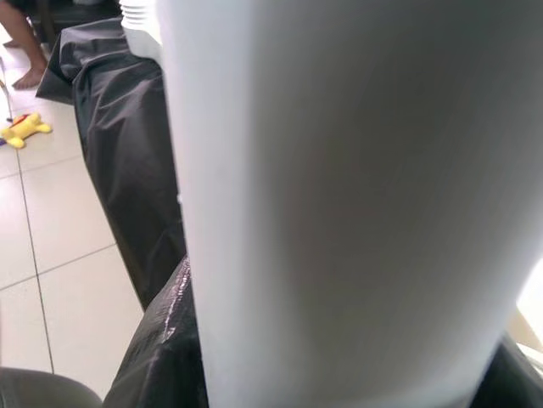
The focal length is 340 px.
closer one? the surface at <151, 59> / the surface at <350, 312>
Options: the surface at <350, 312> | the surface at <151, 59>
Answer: the surface at <350, 312>
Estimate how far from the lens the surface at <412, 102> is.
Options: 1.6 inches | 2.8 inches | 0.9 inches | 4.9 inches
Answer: 1.6 inches
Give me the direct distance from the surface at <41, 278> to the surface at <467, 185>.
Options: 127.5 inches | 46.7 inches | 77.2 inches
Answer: 46.7 inches
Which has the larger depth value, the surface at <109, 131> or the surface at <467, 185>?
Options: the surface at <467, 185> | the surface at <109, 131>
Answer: the surface at <109, 131>
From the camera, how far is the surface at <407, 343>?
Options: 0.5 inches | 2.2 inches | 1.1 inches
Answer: 2.2 inches
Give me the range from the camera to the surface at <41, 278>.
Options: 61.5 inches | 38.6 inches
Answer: 38.6 inches
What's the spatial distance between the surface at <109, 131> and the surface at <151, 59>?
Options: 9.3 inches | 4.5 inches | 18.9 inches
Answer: 4.5 inches
